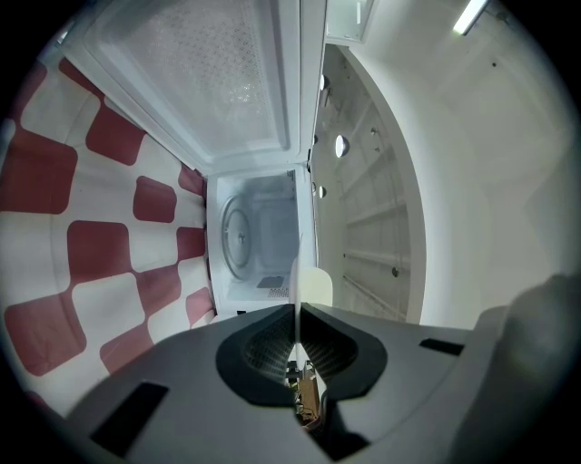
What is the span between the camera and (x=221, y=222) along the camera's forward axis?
0.942ft

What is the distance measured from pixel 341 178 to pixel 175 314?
20.148ft

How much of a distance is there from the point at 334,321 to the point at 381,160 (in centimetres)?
398.3

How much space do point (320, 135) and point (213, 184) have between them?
5.933 meters

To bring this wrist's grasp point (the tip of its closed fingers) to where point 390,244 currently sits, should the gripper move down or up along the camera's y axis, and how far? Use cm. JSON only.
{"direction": "down", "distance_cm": 17.1}

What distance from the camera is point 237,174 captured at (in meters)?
0.276

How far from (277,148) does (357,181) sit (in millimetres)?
4961

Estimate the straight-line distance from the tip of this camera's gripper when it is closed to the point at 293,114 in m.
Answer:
0.217

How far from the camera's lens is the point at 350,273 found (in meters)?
5.244

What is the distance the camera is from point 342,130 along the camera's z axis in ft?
13.076

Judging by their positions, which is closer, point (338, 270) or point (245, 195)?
point (245, 195)

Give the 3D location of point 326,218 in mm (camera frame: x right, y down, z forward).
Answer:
(1396, -667, 5436)

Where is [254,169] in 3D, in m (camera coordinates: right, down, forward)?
(-0.079, -0.141, 0.268)

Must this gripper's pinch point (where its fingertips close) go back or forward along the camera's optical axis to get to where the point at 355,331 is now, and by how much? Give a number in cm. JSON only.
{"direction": "back", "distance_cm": 5.1}

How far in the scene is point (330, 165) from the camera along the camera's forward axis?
5.073m

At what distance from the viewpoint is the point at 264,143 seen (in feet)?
0.676

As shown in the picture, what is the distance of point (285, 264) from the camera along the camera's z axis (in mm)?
518

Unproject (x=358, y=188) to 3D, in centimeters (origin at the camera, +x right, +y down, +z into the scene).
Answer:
(228.6, -160.7, 433.2)

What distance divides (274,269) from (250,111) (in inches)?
18.85

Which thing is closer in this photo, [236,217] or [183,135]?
[183,135]

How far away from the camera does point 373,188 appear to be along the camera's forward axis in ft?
11.348

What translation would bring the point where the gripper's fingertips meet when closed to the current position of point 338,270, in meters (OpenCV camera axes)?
(1.922, 1.428, 5.356)

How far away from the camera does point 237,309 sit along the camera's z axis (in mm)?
272

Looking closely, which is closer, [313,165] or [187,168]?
[187,168]

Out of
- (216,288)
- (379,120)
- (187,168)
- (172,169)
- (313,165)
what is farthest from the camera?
(313,165)

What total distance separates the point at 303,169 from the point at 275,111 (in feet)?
0.456

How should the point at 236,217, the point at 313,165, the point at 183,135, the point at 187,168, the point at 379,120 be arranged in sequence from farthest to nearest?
the point at 313,165 → the point at 379,120 → the point at 236,217 → the point at 187,168 → the point at 183,135
